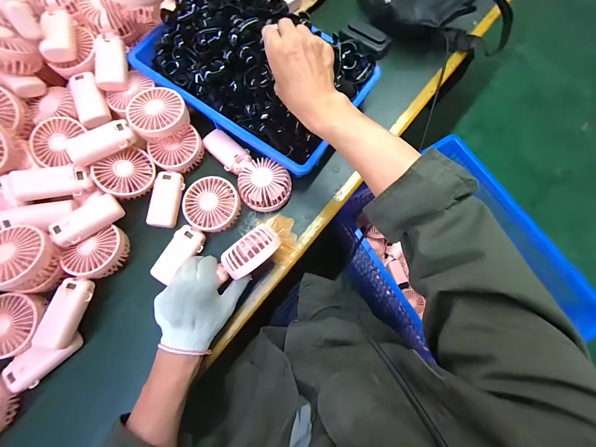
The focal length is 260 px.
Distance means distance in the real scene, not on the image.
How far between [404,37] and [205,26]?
391 millimetres

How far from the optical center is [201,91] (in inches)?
16.97

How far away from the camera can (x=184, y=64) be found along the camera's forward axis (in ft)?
1.452

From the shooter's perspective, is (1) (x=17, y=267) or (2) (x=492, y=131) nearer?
(1) (x=17, y=267)

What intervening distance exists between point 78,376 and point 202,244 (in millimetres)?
272

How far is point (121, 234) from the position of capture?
414 mm

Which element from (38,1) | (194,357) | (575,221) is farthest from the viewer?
(575,221)

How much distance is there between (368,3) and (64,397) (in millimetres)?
903

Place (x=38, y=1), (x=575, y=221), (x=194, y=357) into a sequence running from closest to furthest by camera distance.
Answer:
(x=194, y=357) < (x=38, y=1) < (x=575, y=221)

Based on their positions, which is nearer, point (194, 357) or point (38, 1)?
point (194, 357)

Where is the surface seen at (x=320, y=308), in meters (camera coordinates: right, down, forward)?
(0.043, 0.165, 0.506)

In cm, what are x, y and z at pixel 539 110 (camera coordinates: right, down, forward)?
(124.1, -58.0, 135.3)

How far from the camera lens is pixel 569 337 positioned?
193mm

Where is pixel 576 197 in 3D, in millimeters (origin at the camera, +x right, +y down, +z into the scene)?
(1250, -116, 1181)

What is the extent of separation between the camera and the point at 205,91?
1.417ft

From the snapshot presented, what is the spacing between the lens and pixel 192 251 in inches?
16.05

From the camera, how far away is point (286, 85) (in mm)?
320

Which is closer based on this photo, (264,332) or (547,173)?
(264,332)

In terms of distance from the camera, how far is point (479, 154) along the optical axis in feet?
3.970

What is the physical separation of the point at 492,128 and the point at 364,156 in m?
1.400

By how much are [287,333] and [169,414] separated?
0.626ft

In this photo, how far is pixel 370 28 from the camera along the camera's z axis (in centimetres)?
52.8

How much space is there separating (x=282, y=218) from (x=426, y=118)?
36.0 cm
